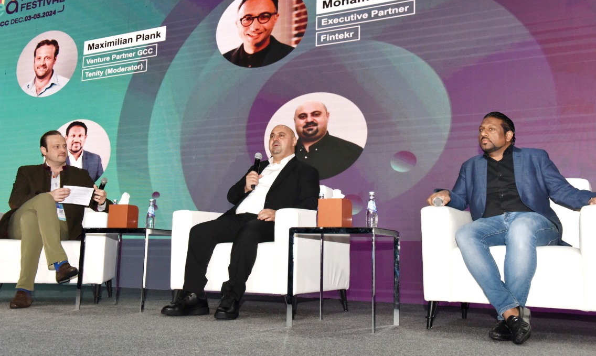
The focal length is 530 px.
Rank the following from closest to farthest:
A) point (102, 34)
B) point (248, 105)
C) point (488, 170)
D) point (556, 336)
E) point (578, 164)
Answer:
point (556, 336) < point (488, 170) < point (578, 164) < point (248, 105) < point (102, 34)

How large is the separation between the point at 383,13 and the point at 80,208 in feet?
8.66

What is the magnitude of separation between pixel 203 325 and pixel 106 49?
3589 millimetres

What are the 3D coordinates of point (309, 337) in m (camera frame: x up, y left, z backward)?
(-0.67, -0.05, -2.20)

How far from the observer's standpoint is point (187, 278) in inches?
113

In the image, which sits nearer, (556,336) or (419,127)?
(556,336)

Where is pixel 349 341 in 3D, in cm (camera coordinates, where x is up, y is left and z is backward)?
(-66, -21, -215)

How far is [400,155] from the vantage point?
380 cm

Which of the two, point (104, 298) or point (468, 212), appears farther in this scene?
point (104, 298)

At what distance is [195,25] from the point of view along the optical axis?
15.5 ft

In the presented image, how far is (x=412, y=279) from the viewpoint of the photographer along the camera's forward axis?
3652mm

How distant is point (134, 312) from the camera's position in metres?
3.01

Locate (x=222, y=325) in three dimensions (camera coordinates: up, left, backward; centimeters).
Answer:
(-69, 36, -247)

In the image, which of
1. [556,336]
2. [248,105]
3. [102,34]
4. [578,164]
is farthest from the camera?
[102,34]

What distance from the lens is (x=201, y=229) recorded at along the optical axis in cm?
302

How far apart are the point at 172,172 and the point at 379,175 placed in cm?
186

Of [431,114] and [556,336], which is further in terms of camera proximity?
[431,114]

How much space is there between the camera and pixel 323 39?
13.7 ft

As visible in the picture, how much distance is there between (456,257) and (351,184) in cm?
148

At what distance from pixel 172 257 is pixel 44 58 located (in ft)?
11.3

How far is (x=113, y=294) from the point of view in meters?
4.13

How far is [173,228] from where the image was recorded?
3.12m

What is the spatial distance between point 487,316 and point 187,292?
5.64 feet
